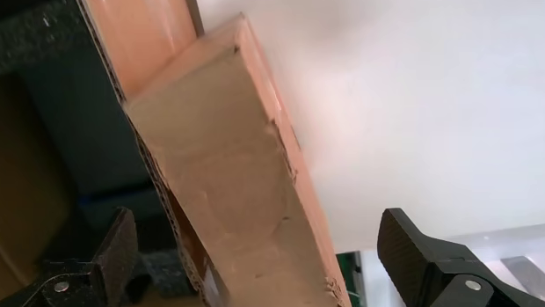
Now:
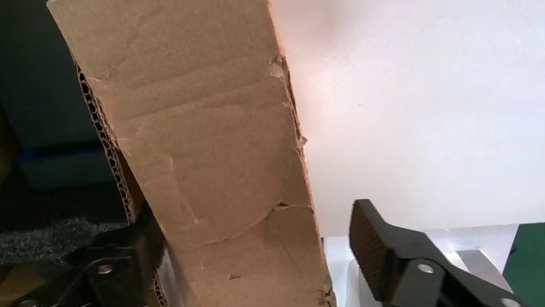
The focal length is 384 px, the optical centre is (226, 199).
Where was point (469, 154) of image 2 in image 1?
[482, 158]
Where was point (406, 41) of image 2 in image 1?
[404, 66]
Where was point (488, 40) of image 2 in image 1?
[480, 56]
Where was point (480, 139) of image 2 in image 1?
[490, 143]
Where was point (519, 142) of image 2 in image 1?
[529, 142]
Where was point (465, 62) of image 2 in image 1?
[462, 77]
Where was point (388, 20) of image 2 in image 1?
[384, 51]
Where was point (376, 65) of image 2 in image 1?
[380, 90]
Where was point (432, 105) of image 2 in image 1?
[437, 119]
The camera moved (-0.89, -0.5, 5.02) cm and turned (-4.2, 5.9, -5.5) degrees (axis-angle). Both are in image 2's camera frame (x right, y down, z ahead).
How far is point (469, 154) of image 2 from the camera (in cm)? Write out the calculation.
Same point in image 1: (482, 158)
Lens distortion: small
With the camera's turn undone = (482, 158) rotated by (4.2, -5.9, 5.5) degrees = (434, 154)
Parallax in x = 434 - 469 = -35 px
Pixels from centre = 434 - 226 = 208 px
Depth = (focal length * move right - pixels from centre * move ahead) / parallax = (384 * (-0.89) - 208 * 5.02) / (-35) = (-341.76 - 1044.16) / (-35) = -1385.92 / (-35) = 39.6 cm
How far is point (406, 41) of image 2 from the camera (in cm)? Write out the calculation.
Same point in image 1: (404, 66)
Lens distortion: small
With the camera's turn undone = (404, 66) rotated by (4.2, -5.9, 5.5) degrees = (375, 56)
Parallax in x = 375 - 406 = -31 px
Pixels from centre = 375 - 226 = 149 px
Depth = (focal length * move right - pixels from centre * move ahead) / parallax = (384 * (-0.89) - 149 * 5.02) / (-31) = (-341.76 - 747.98) / (-31) = -1089.74 / (-31) = 35.2 cm
